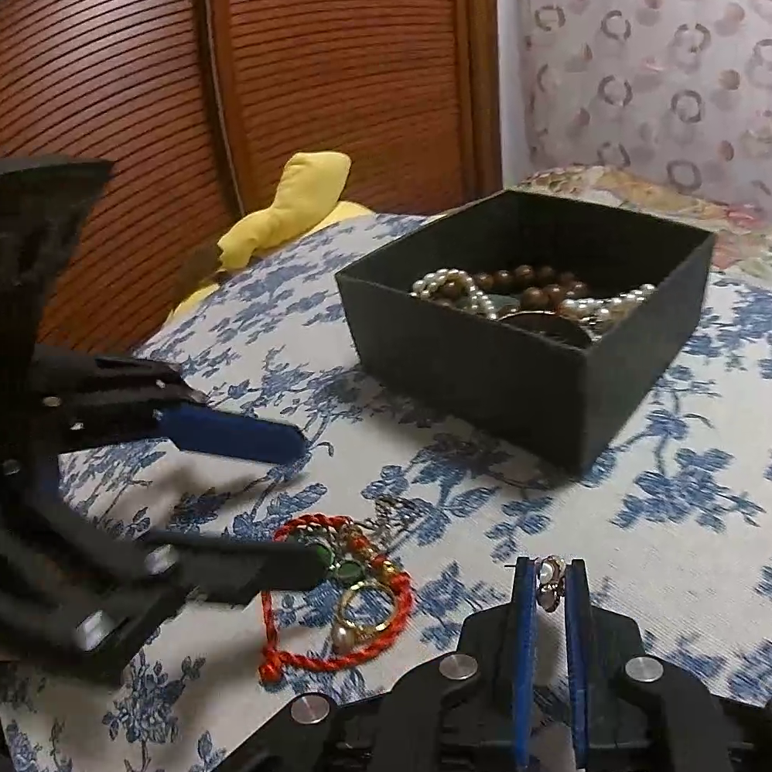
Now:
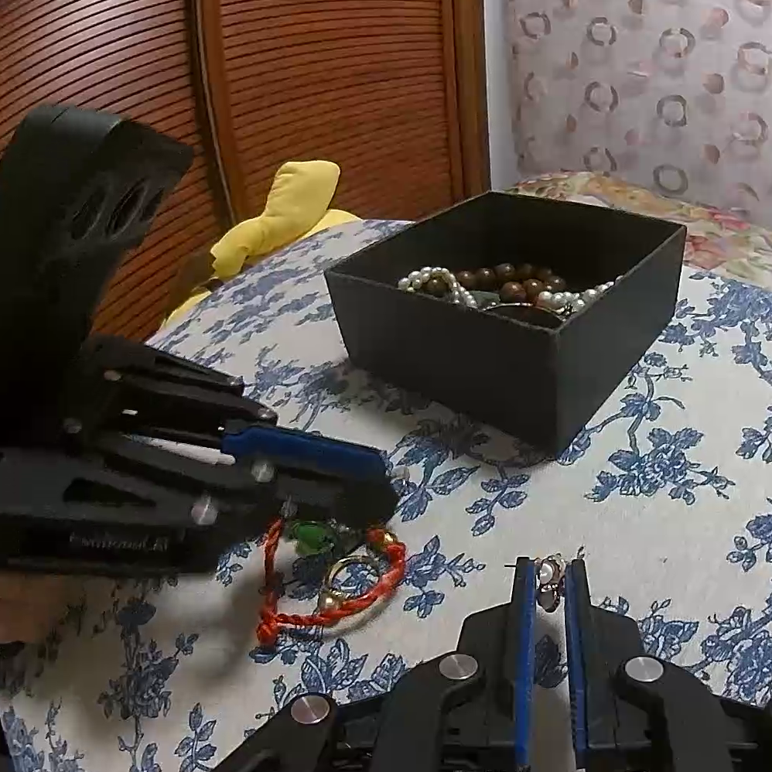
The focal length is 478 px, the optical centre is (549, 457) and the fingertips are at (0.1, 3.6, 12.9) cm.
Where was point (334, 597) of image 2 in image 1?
[347, 627]
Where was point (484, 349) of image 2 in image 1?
[505, 361]
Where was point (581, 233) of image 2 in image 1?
[606, 239]
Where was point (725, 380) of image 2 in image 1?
[752, 396]
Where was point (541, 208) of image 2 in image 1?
[563, 209]
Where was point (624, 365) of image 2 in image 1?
[649, 379]
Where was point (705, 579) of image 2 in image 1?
[733, 612]
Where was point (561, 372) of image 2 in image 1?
[590, 390]
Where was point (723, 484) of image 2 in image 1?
[752, 510]
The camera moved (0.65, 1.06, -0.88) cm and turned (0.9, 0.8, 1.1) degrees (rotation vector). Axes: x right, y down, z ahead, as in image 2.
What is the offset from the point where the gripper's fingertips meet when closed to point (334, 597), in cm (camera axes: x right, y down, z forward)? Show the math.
Match in image 1: (347, 627)
Lens distortion: too large to triangulate
Estimated depth ≈ 14.3 cm
Right of the camera ≈ -7.2 cm
Down from the camera ≈ 4.7 cm
From the fingertips = (right, down, depth) - fingertips = (-7.2, 4.7, 14.3) - (0.1, 3.6, 12.9) = (-7.3, 1.1, 1.4) cm
Between the fingers? no
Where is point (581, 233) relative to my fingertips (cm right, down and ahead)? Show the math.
Match in image 1: (606, 239)
Lens distortion: too large to triangulate
Estimated depth ≈ 24.7 cm
Right of the camera ≈ 1.8 cm
Down from the camera ≈ -12.5 cm
From the fingertips = (right, down, depth) - fingertips = (1.8, -12.5, 24.7) - (0.1, 3.6, 12.9) = (1.7, -16.1, 11.8) cm
Between the fingers? no
